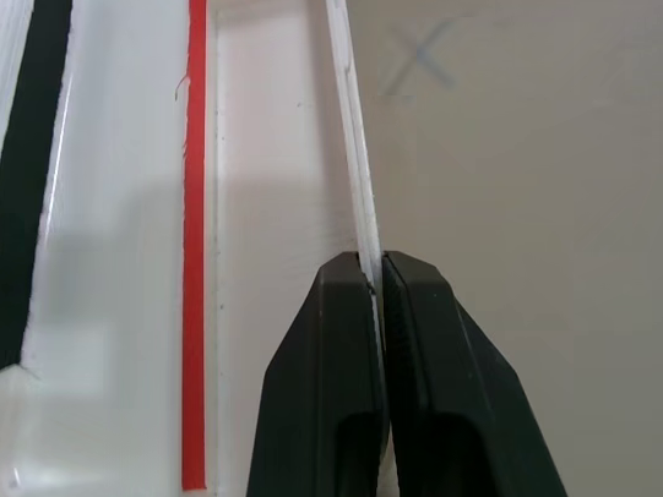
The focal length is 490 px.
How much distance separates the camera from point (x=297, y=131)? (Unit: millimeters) It's about 130 millimeters away.
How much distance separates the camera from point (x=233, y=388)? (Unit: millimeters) It's about 106 millimeters away.
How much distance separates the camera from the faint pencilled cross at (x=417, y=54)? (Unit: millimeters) It's about 136 millimeters away.
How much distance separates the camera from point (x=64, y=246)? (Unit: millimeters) It's about 117 millimeters away.
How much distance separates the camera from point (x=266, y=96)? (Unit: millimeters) It's about 135 millimeters away.
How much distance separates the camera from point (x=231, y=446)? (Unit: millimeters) It's about 102 millimeters away.
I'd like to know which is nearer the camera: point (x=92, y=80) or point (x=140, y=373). Point (x=140, y=373), by the look of it.
